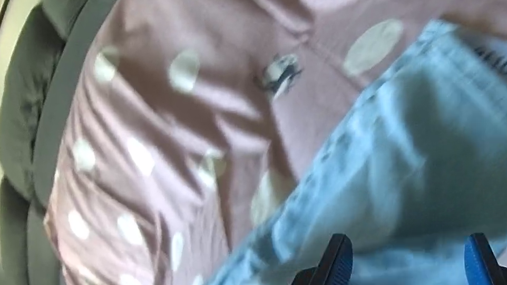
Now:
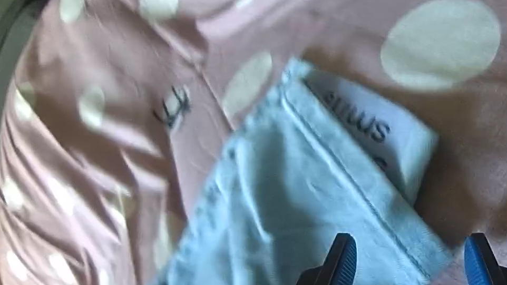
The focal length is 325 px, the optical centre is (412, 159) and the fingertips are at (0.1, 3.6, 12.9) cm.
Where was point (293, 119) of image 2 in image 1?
[442, 68]
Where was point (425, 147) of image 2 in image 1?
out of view
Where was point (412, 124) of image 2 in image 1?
out of view
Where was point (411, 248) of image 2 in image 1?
out of view
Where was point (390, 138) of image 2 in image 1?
out of view
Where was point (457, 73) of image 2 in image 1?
out of view
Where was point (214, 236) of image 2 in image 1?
[341, 179]
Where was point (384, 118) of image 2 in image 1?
out of view
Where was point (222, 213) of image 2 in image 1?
[356, 154]
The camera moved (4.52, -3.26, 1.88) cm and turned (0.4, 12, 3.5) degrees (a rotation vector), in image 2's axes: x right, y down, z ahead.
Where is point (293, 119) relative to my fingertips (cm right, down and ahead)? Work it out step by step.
Same point in image 1: (442, 68)
Lens distortion: too large to triangulate
Depth by eye: about 18.8 cm
Right of the camera: about -7.3 cm
Down from the camera: about -2.4 cm
Offset = (right, down, depth) - fingertips = (-7.3, -2.4, 18.8) - (0.1, 3.6, 12.9) = (-7.4, -6.0, 5.9) cm
Would the fingertips close on that exact spot? no
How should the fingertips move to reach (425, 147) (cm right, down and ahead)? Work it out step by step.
Same point in image 1: out of view, so can't triangulate
Depth by eye: about 14.5 cm
Right of the camera = (x - centre x) * depth / focal length = (425 - 412) * 14.5 / 325 = 0.6 cm
Down from the camera = (y - centre y) * depth / focal length = (147 - 159) * 14.5 / 325 = -0.5 cm
Offset = (right, down, depth) - fingertips = (0.6, -0.5, 14.5) - (0.1, 3.6, 12.9) = (0.5, -4.1, 1.6) cm
Would the fingertips close on that exact spot? no
